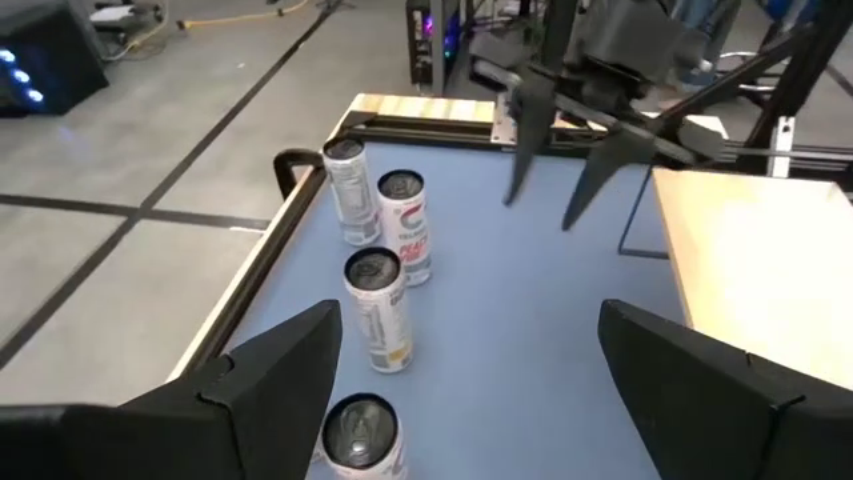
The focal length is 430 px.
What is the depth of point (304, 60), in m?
2.97
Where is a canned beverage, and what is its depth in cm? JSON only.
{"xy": [401, 182], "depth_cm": 52.4}
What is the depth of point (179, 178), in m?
2.06
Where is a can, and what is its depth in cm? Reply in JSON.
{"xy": [375, 278], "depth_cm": 43.0}
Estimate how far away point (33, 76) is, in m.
2.36
